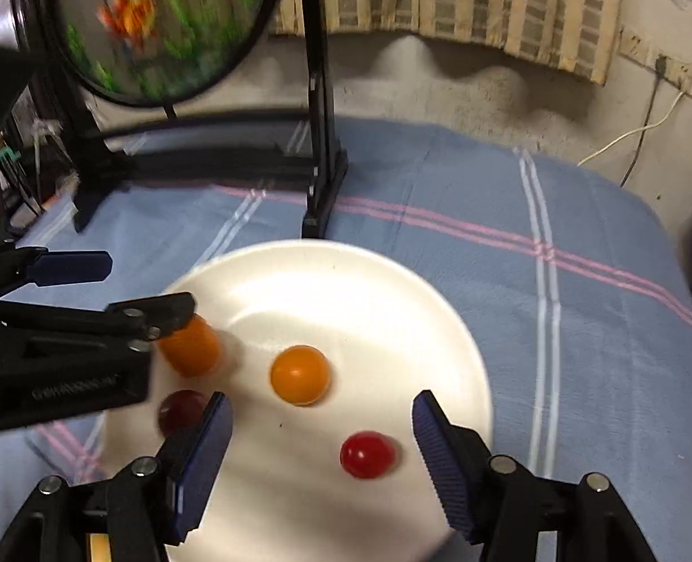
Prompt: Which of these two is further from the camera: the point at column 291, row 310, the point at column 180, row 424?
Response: The point at column 291, row 310

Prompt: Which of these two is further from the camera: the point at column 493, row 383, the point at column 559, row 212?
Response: The point at column 559, row 212

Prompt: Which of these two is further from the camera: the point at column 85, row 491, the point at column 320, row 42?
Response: The point at column 320, row 42

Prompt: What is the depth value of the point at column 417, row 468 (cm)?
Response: 18.6 centimeters

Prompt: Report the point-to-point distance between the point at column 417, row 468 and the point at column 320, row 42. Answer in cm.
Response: 32.2 centimeters

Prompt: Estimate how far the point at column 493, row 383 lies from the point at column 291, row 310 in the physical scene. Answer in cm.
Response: 15.9 centimeters

